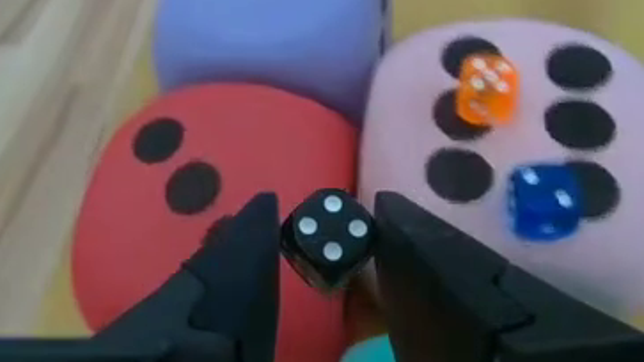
If a strip of tape covers one side edge of the picture far enough to hide the small black die at pixel (329, 233) but not the blue end die at pixel (545, 201), which edge is it on: left or right?
A. right B. left
-> B.
If the image is turned a quarter turn counterclockwise, does the blue end die at pixel (545, 201) end up lower or higher than the small black die at pixel (329, 233)?
A. lower B. higher
-> B.
A rope from the camera is just long enough to reach the purple die at pixel (272, 9). Would it reach the blue end die at pixel (545, 201) too?
A. yes B. no
-> A.
